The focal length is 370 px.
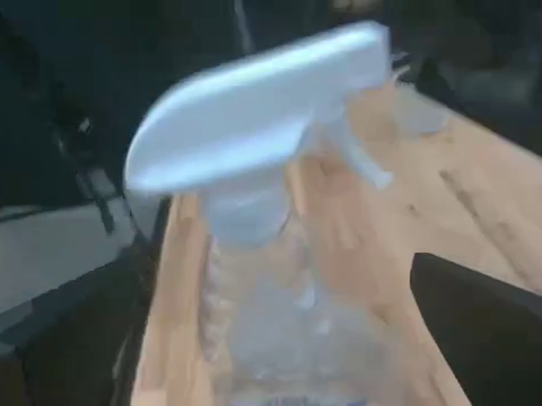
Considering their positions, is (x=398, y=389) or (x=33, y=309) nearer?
(x=33, y=309)

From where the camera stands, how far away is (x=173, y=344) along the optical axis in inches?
14.66

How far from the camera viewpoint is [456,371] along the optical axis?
0.092 metres

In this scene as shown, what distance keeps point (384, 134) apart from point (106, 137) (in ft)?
1.912

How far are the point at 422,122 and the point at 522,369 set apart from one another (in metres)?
0.514

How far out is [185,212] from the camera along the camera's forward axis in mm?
548

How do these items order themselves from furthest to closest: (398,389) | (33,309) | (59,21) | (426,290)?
(59,21), (398,389), (426,290), (33,309)

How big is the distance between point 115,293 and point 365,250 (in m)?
0.362

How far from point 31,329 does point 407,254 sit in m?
0.391

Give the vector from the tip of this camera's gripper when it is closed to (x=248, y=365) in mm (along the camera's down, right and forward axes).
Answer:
(133, -22, 230)

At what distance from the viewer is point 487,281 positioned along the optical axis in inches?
3.49

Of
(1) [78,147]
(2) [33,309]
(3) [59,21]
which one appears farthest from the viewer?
(1) [78,147]

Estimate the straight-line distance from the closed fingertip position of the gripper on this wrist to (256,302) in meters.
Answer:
0.297

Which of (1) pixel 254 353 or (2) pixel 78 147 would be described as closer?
(1) pixel 254 353

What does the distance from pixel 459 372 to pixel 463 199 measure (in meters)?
0.401

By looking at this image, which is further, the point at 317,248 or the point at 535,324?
the point at 317,248

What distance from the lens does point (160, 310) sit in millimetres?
410

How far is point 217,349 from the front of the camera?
359 mm

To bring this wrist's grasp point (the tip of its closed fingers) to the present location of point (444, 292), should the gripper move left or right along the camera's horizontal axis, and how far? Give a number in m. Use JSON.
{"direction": "right", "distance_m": 0.042}

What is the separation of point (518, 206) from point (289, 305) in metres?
0.272

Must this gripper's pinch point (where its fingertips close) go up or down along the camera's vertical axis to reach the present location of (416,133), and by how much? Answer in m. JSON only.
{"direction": "up", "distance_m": 0.120}

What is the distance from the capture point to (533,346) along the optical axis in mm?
72

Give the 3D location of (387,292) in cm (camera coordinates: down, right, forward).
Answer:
(8.9, 11.4, 37.1)

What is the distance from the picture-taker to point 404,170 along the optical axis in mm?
513

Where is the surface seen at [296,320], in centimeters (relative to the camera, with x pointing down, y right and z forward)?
(11.7, 2.4, 36.6)

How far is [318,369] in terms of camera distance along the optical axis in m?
0.325

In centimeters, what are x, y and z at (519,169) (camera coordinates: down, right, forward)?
(-4.0, 29.8, 46.5)
